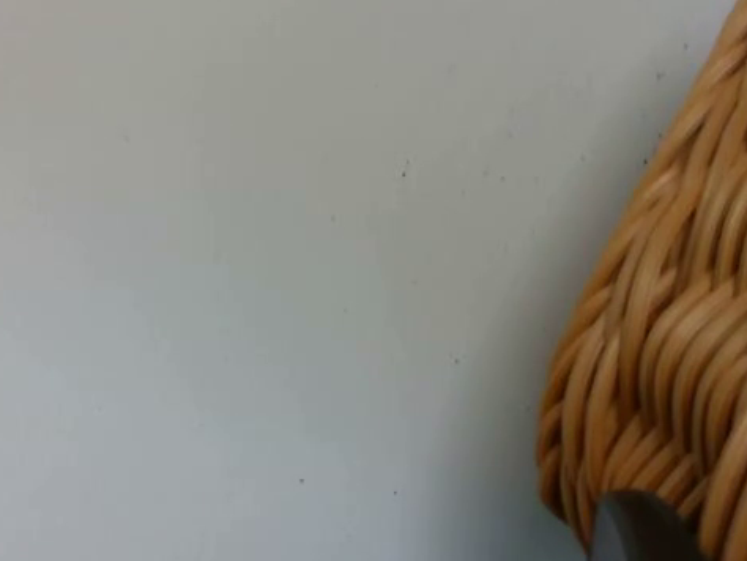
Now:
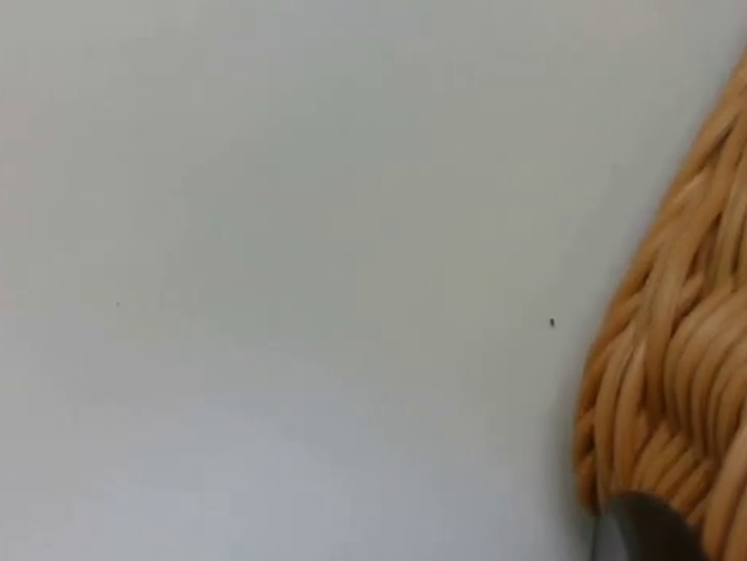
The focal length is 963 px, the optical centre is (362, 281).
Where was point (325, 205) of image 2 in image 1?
[116, 88]
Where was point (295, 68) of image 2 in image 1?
out of view
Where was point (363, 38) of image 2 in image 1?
out of view
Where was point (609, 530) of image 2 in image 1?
on the gripper
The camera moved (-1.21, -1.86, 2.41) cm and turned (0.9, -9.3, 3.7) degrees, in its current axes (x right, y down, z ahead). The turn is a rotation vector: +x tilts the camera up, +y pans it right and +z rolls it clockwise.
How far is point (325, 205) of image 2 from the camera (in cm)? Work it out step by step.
In image 1: (116, 88)
Lens distortion: small
Without the rotation = (116, 88) rotated by (-0.9, 9.3, -3.7) degrees = (267, 120)
Disparity in y = 120 - 205 = -85 px
Pixels from centre = 120 - 281 = -161 px
Depth = (focal length · move down - pixels from centre · move ahead) / disparity = (963 · (-1.86) - (-161) · 2.41) / (-85) = (-1791.18 - (-388.01)) / (-85) = -1403.17 / (-85) = 16.5 cm
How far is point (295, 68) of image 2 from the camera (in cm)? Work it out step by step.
In image 1: out of view, so can't triangulate
Estimated depth ≈ 15.9 cm
